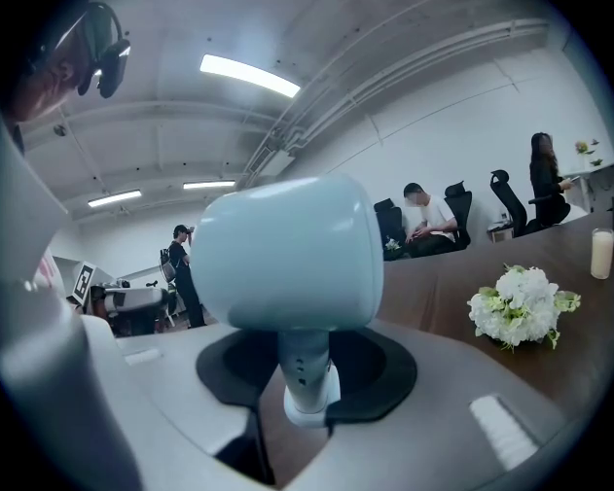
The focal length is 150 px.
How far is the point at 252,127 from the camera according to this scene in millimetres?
2261

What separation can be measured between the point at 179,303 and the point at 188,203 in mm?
2898

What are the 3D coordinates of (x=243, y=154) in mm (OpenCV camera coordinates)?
(-1577, -2254, 3101)

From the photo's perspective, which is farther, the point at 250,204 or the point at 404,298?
the point at 404,298

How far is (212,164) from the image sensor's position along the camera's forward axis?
298.0 centimetres

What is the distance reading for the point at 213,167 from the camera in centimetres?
311.2

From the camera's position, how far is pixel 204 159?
2713mm

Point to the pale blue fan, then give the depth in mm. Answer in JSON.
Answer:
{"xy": [288, 254], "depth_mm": 57}

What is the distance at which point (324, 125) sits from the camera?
2.079 metres

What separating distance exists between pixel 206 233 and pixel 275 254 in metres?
0.037

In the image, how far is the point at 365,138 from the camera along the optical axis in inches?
81.76

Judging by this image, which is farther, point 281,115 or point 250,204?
point 281,115

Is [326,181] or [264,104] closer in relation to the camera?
[326,181]

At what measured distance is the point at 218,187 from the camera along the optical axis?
368.2 cm

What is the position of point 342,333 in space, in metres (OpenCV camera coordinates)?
(0.019, 0.049, 0.074)

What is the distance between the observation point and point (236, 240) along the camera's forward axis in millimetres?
59

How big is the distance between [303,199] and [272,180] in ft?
15.332

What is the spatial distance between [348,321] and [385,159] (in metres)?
2.678
